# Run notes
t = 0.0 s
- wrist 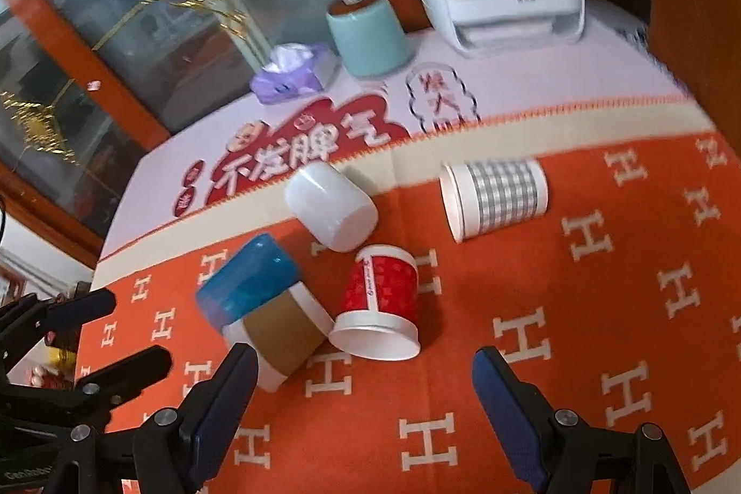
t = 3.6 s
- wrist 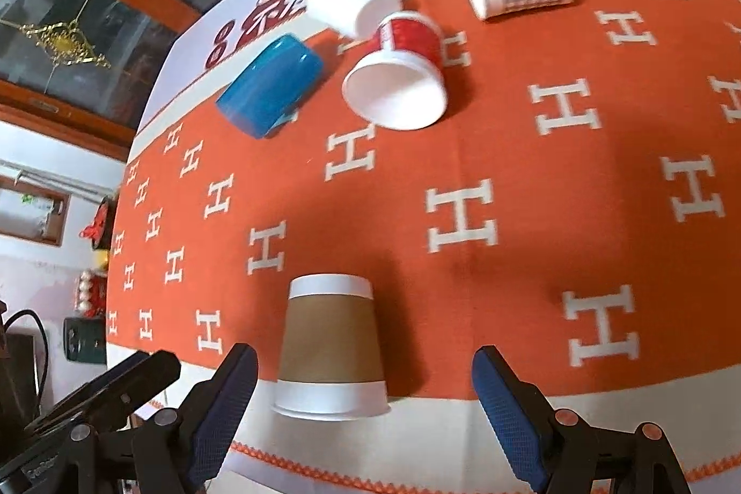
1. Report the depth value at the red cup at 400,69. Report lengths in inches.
7.5
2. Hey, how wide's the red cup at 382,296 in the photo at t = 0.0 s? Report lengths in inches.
2.3
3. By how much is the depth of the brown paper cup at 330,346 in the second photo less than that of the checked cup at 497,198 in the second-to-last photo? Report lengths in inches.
2.8
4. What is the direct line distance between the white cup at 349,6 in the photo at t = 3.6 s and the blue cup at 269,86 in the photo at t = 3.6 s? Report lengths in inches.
4.3
